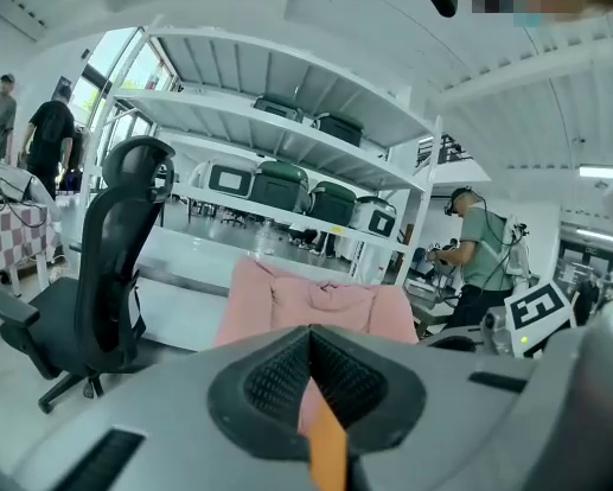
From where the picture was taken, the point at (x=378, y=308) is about 24.3 inches away.
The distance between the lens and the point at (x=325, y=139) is 29.9 inches.
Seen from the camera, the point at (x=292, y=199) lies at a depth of 35.0 inches.
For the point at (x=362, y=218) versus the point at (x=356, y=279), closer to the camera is the point at (x=362, y=218).
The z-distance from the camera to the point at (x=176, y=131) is 38.9 inches.
